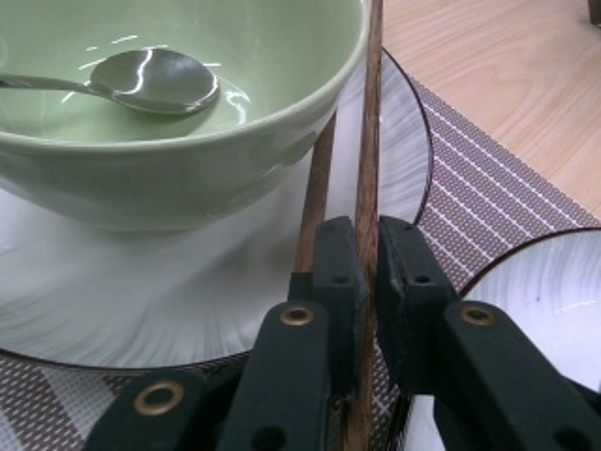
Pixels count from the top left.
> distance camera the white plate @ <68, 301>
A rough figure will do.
0.13 m
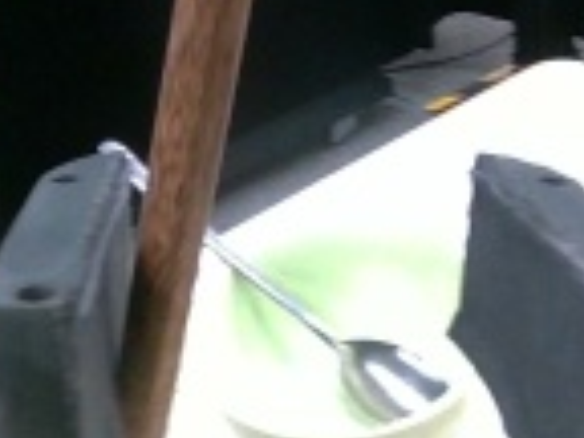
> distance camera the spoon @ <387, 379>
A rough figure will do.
0.37 m
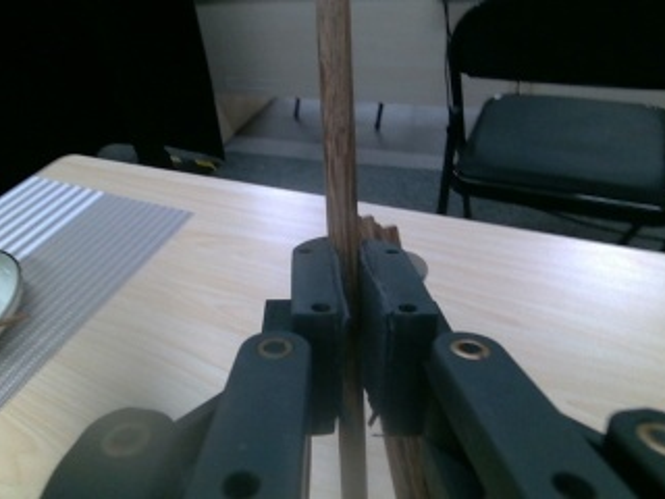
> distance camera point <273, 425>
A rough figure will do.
0.05 m
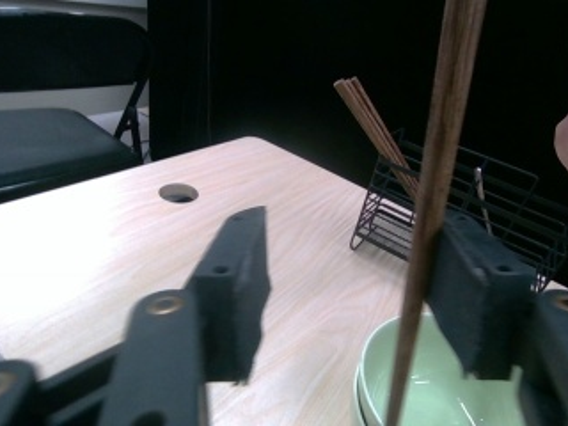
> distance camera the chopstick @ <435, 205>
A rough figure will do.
0.08 m
